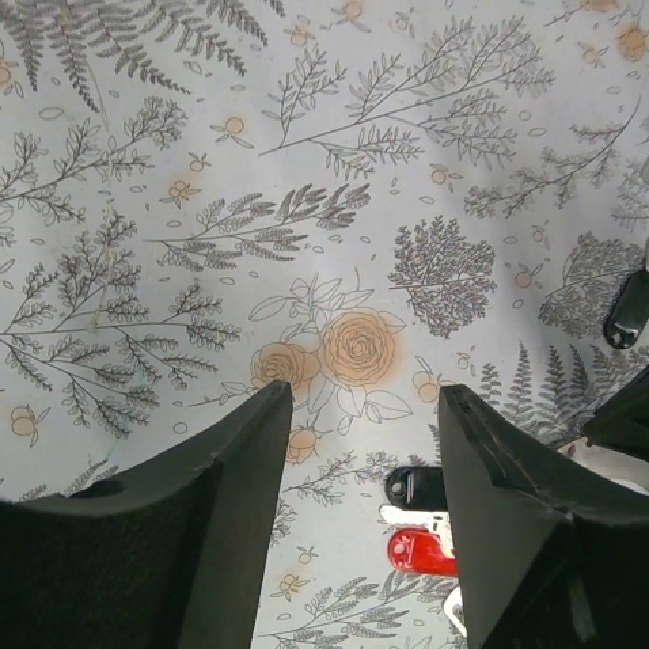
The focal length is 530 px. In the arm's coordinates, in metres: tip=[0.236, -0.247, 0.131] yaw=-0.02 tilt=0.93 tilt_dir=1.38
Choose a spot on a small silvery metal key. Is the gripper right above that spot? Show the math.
Small silvery metal key: pixel (433, 520)
Spot straight below the gripper: (313, 374)
Gap right in the picture ≈ 0.063 m
Gap up in the picture ≈ -0.076 m
Picture right, in the arm's axes = (cos(yaw), sin(yaw)) = (cos(-0.02), sin(-0.02)) = (1.000, -0.020)
Picture up, in the arm's axes = (-sin(yaw), cos(yaw)) = (0.020, 1.000)
Move = gap right · picture right + gap up · picture up = 0.063 · (1.000, -0.020) + (-0.076) · (0.020, 1.000) = (0.061, -0.077) m
New position = tip + move = (0.236, -0.247) + (0.061, -0.077) = (0.297, -0.324) m
Distance to move = √(0.061² + (-0.077)²) = 0.098 m
Lined up (within 0.02 m)? 0.098 ≥ 0.02, so no
